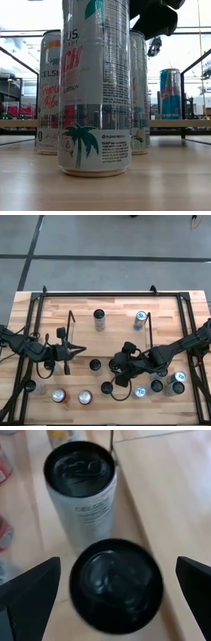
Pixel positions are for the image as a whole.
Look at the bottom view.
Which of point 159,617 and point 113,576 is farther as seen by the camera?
point 159,617

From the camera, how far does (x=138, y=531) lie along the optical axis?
29.0cm

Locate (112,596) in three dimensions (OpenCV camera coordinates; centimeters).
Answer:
(0.4, 3.4, 10.6)

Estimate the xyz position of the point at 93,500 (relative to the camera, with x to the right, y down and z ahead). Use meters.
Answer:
(-0.009, -0.025, 0.138)

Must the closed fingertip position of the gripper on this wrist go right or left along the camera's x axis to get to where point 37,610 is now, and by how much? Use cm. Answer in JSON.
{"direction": "left", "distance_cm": 3.8}

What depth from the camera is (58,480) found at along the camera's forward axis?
13.8cm

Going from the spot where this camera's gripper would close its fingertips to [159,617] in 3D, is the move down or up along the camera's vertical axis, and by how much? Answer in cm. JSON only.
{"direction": "down", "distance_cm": 8.7}

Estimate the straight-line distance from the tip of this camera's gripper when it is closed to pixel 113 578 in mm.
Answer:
9

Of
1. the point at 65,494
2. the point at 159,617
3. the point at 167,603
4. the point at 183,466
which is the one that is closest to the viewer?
the point at 65,494

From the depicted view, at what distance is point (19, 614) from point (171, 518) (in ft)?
0.74

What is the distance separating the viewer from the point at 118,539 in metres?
0.12

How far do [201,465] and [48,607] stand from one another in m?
0.30

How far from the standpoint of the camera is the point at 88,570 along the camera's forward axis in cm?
11.1

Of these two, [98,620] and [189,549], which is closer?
[98,620]

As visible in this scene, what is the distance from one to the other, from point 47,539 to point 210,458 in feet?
0.92

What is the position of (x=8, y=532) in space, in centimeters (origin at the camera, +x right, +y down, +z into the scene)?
(-13.5, -0.4, 26.6)

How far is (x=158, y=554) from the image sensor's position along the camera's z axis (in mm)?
231

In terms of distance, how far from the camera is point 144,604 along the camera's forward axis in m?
0.10

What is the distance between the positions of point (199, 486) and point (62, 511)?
215 mm

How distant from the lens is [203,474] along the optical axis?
283mm

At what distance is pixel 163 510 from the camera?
0.841ft

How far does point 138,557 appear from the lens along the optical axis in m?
0.11

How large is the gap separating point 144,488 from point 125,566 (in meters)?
0.18

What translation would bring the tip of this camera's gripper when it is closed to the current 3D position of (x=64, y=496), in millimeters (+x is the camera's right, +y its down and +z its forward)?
(-39, -45, 24)

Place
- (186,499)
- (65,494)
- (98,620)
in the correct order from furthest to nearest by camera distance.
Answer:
(186,499), (65,494), (98,620)

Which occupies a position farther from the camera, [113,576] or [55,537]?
[55,537]

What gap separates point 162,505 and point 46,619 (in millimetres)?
217
